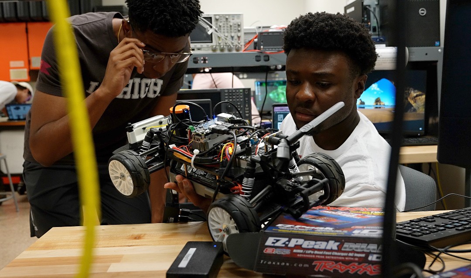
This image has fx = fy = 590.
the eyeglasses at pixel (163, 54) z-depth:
163 cm
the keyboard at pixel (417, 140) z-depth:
243 cm
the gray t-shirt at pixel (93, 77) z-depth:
176 cm
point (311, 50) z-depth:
149 cm
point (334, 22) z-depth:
150 cm
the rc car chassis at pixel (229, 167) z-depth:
123 cm
